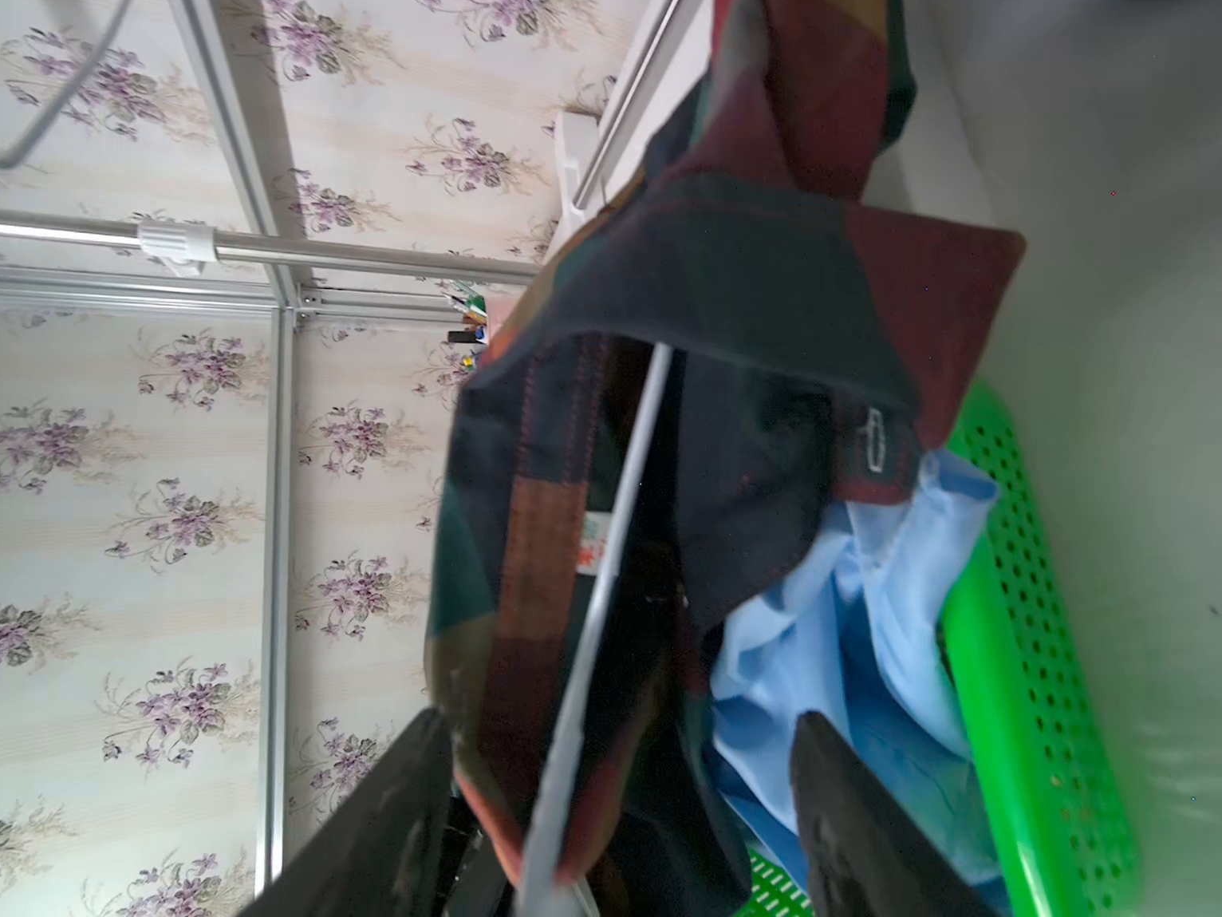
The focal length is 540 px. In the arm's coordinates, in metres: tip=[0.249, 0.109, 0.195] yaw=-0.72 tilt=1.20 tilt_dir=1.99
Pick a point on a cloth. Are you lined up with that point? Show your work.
Cloth: pixel (829, 646)
Going straight down, the gripper lands at: (977, 646)
Offset right in the picture ≈ -0.047 m
Offset up in the picture ≈ -0.019 m
Picture right, in the arm's axes = (cos(yaw), sin(yaw)) = (cos(-0.72), sin(-0.72)) = (0.752, -0.659)
Picture up, in the arm's axes = (-sin(yaw), cos(yaw)) = (0.659, 0.752)
Move = offset right * picture right + offset up * picture up = -0.047 * (0.752, -0.659) + (-0.019) * (0.659, 0.752) = (-0.048, 0.017) m
Goal = tip + move = (0.249, 0.109) + (-0.048, 0.017) = (0.201, 0.126) m
Length of the move = sqrt((-0.048)^2 + 0.017^2) = 0.051 m
Lined up (within 0.02 m)? 0.051 >= 0.02, so no
